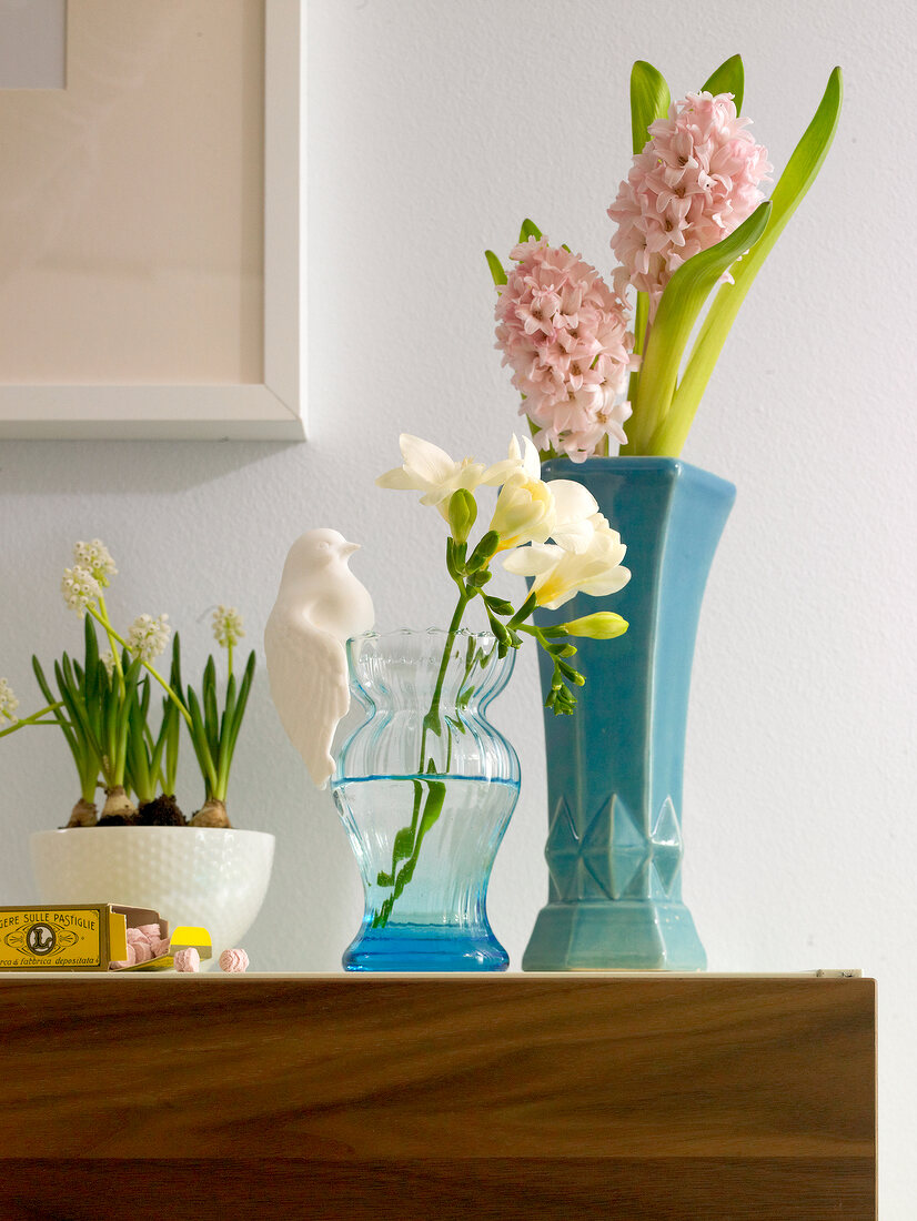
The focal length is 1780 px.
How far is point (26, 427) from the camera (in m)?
0.997
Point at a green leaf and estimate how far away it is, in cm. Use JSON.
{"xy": [749, 266], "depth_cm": 85.4}
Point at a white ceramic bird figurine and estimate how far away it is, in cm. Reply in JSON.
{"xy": [315, 643], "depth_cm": 83.7}
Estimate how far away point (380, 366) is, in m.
1.029
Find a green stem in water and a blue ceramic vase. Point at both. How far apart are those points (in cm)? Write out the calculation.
Green stem in water: pixel (434, 785), depth: about 77.6 cm
Blue ceramic vase: pixel (628, 729), depth: about 81.9 cm
Gap across the image: about 9.2 cm
Depth gap = 81.9 - 77.6 = 4.3 cm
Distance = sqrt(gap across the image^2 + depth gap^2) = sqrt(9.2^2 + 4.3^2) = 10.2 cm
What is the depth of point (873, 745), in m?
1.007
